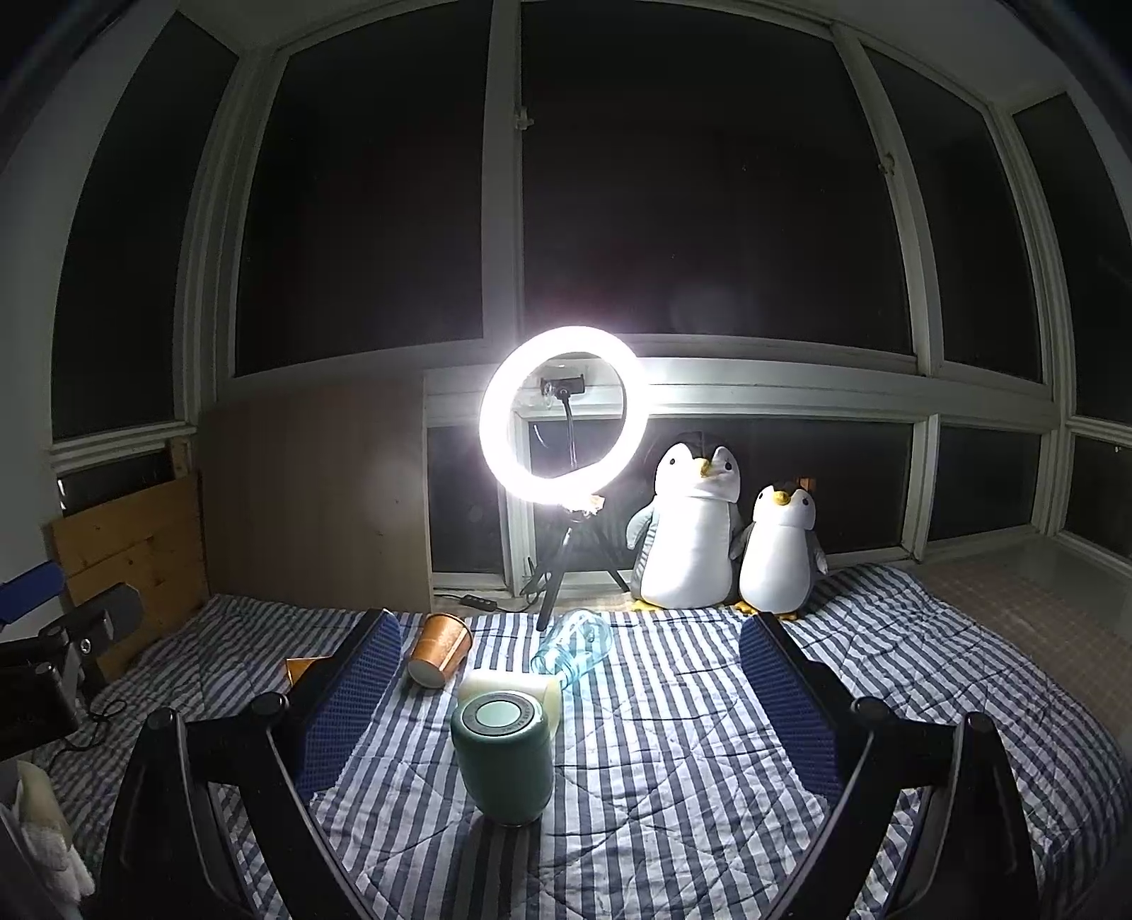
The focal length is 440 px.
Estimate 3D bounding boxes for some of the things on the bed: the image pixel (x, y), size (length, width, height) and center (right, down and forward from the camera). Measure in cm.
green cylindrical speaker: [501, 739]; [6.9, 6.0, 11.4]; [-4.8, 24.4, 28.0] cm

